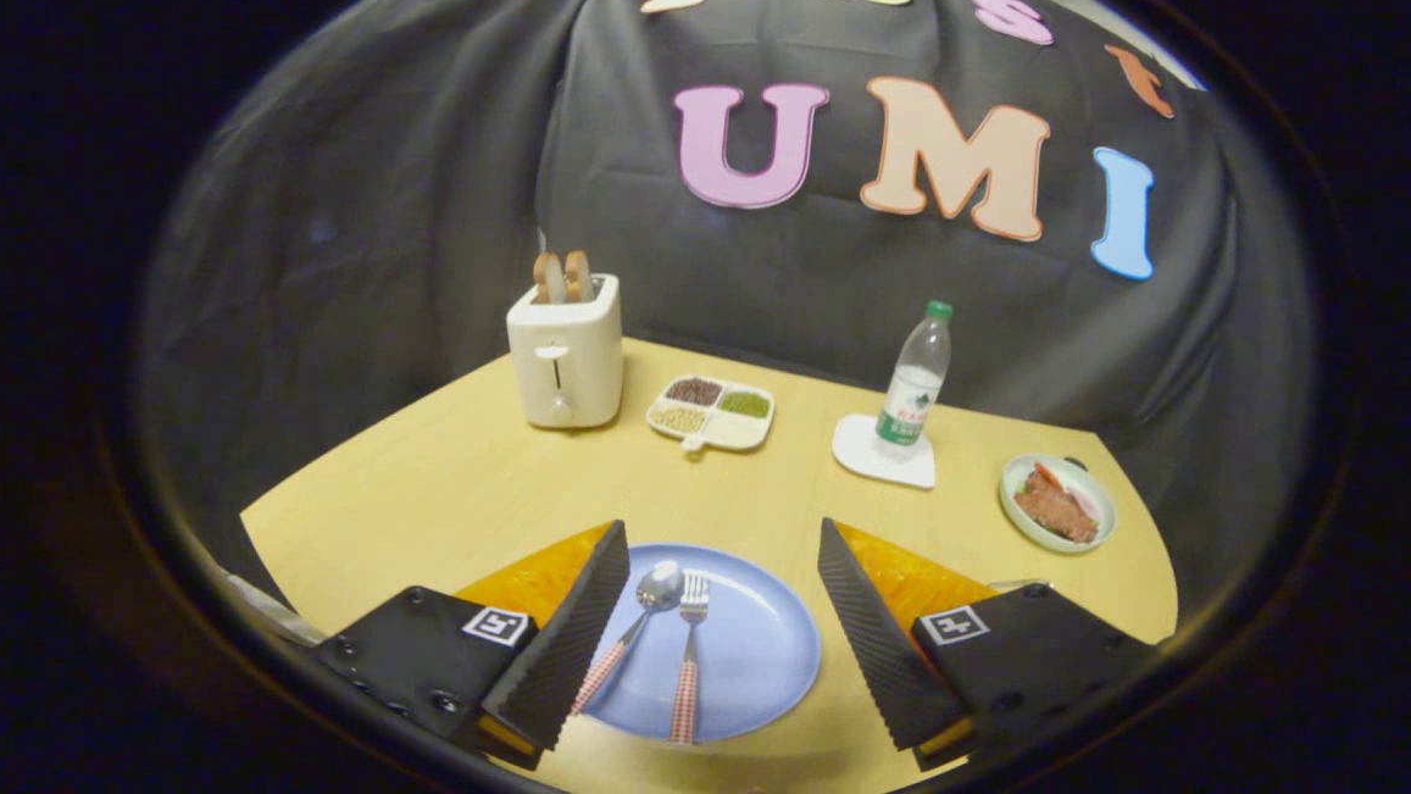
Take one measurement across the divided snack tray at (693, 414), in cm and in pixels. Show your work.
True size ≈ 15.8 cm
Edge pixels: (652, 404), (768, 427)
Apparent size = √((768 − 652)² + (427 − 404)²) = 118 px
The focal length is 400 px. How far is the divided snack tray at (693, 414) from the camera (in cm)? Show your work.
Distance from the camera = focal length × true size / apparent size = 400 × 15.8 / 118 = 53.6 cm
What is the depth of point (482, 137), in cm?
57.4
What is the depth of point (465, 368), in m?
0.791
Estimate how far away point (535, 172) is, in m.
0.720
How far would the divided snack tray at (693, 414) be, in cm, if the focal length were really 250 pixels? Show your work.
Distance from the camera = focal length × true size / apparent size = 250 × 15.8 / 118 = 33.5 cm
